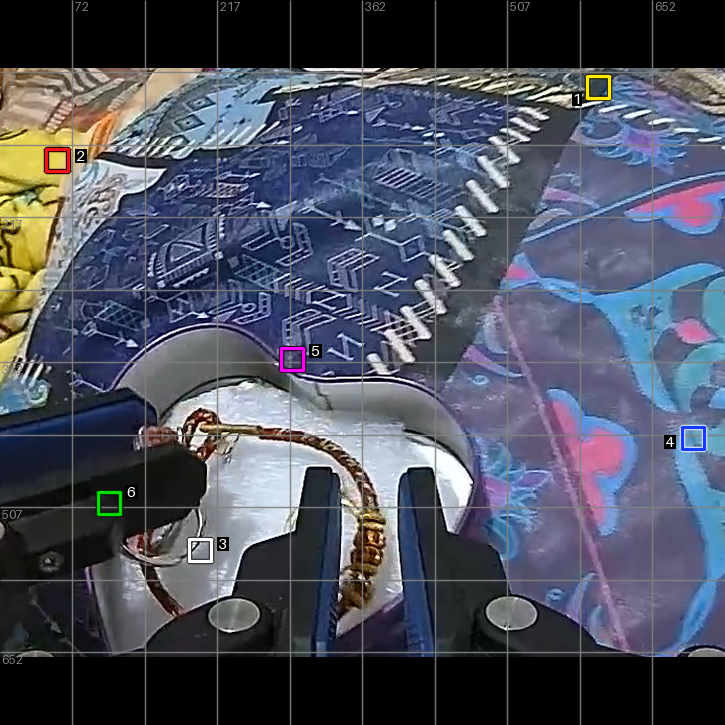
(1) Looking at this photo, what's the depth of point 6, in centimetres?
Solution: 11.4
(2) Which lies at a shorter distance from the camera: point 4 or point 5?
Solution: point 4
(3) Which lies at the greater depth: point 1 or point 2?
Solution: point 2
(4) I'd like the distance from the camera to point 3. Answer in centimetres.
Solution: 14.3
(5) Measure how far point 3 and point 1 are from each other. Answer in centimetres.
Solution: 23.3
